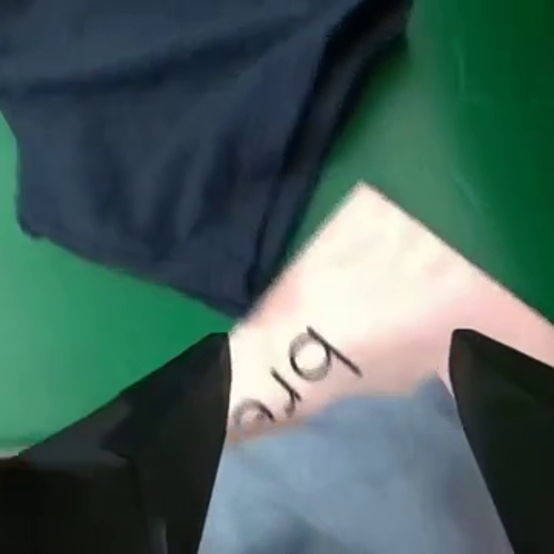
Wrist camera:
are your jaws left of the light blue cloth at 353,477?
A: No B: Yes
B

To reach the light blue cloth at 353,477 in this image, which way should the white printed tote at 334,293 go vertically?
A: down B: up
A

